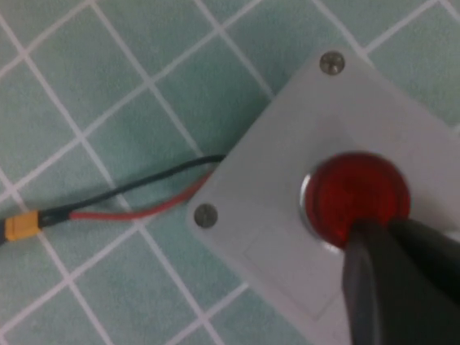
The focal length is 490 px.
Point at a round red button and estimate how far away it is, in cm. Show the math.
Pixel: (350, 193)
Edge pixels: (307, 217), (398, 172)
Apparent size = √((398 - 307)² + (217 - 172)²) = 102 px
Real size ≈ 2.6 cm
Depth = focal length × real size / apparent size = 490 × 2.6 / 102 = 12.5 cm
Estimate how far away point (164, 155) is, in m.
0.222
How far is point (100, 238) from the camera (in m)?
0.222
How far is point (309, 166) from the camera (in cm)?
14.6
